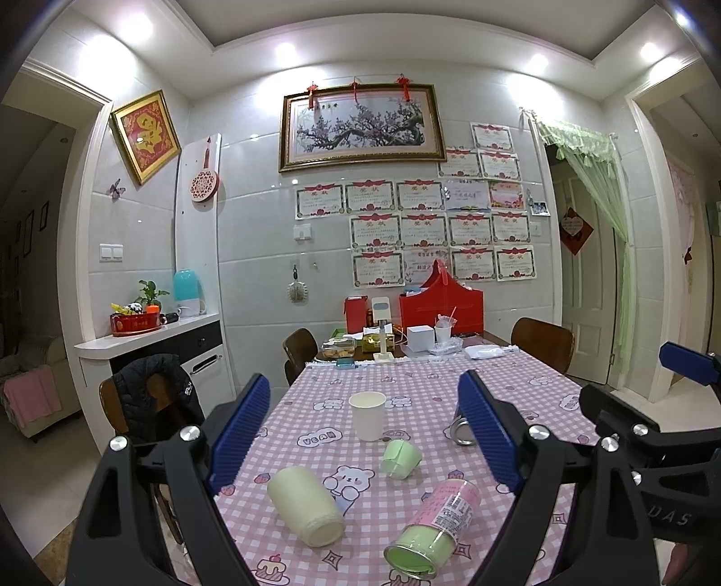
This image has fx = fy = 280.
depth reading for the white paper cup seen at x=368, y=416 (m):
0.49
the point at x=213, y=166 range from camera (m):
1.44
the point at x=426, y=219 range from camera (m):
1.46
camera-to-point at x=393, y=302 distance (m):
1.51
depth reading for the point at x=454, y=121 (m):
1.38
